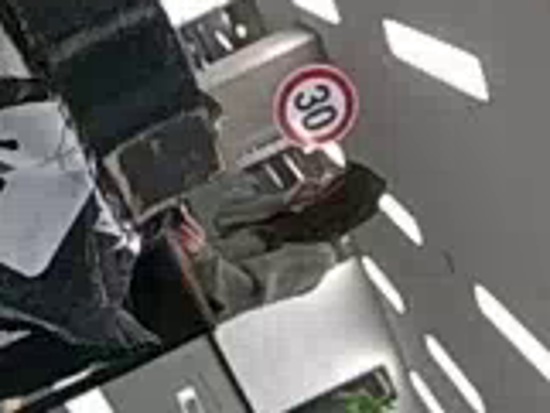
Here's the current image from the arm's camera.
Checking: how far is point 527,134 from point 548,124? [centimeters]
21.3 centimeters
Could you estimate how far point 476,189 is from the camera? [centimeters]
478.1 centimeters
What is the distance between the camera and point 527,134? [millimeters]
3848 millimeters
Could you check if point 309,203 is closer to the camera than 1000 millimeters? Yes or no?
no
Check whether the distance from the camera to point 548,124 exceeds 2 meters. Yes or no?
yes
